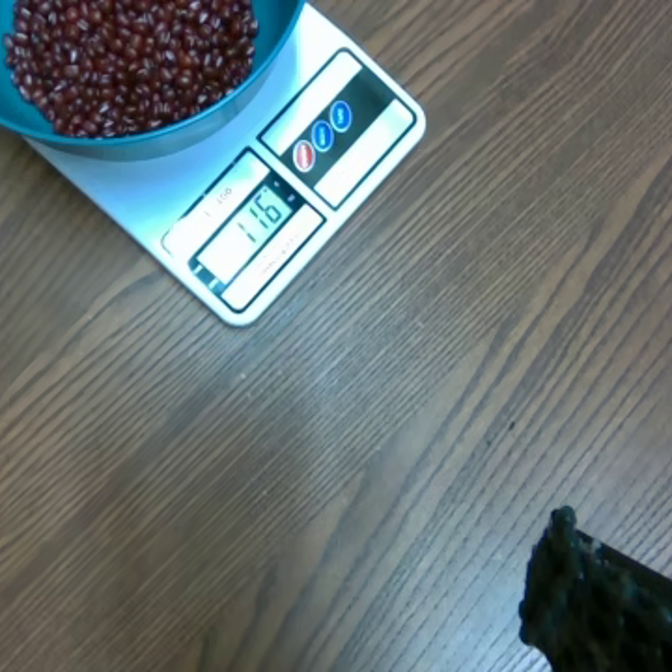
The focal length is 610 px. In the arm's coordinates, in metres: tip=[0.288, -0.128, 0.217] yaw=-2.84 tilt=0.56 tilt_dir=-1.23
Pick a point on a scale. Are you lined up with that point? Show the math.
Scale: at (286, 206)
Spot straight below the gripper: (259, 446)
Offset right in the image ≈ 0.013 m
Offset up in the image ≈ 0.124 m
Image right, in the arm's axes = (cos(yaw), sin(yaw)) = (cos(-2.84), sin(-2.84)) = (-0.955, -0.297)
Image up, in the arm's axes = (-sin(yaw), cos(yaw)) = (0.297, -0.955)
Move = offset right * image right + offset up * image up = 0.013 * (-0.955, -0.297) + 0.124 * (0.297, -0.955) = (0.024, -0.122) m
Goal = tip + move = (0.288, -0.128) + (0.024, -0.122) = (0.312, -0.250) m
Distance to move = sqrt(0.024^2 + (-0.122)^2) = 0.124 m
Lined up (within 0.02 m)? 0.124 >= 0.02, so no
